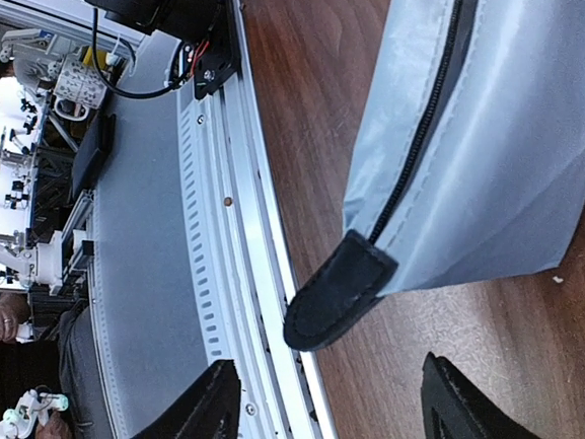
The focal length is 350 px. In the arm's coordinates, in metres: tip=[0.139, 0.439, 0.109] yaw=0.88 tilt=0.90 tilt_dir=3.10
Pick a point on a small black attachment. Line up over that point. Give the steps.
Small black attachment: at (341, 292)
Spot straight below the gripper: (439, 331)
Error right in the image ≈ 0.012 m, ignoring height (the point only appears left of the landing spot because of the viewpoint)
Error up in the image ≈ 0.027 m
Image right, in the arm's axes = (cos(yaw), sin(yaw)) = (cos(0.88), sin(0.88)) = (0.637, 0.771)
Image up, in the arm's axes = (-sin(yaw), cos(yaw)) = (-0.771, 0.637)
Move = error right × image right + error up × image up = 0.012 × (0.637, 0.771) + 0.027 × (-0.771, 0.637) = (-0.013, 0.026) m
New position = tip + move = (0.139, 0.439) + (-0.013, 0.026) = (0.126, 0.465) m
Length of the move = √((-0.013)² + 0.026²) = 0.029 m
Lined up to begin with (within 0.02 m)? 0.029 ≥ 0.02, so no
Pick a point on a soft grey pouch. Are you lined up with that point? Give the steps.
Soft grey pouch: at (480, 135)
Spot straight below the gripper: (439, 331)
Error right in the image ≈ 0.050 m
Error up in the image ≈ 0.062 m
Image right, in the arm's axes = (cos(yaw), sin(yaw)) = (cos(0.88), sin(0.88)) = (0.637, 0.771)
Image up, in the arm's axes = (-sin(yaw), cos(yaw)) = (-0.771, 0.637)
Move = error right × image right + error up × image up = 0.050 × (0.637, 0.771) + 0.062 × (-0.771, 0.637) = (-0.016, 0.078) m
New position = tip + move = (0.139, 0.439) + (-0.016, 0.078) = (0.123, 0.517) m
Length of the move = √((-0.016)² + 0.078²) = 0.080 m
Lined up (within 0.02 m)? 0.080 ≥ 0.02, so no
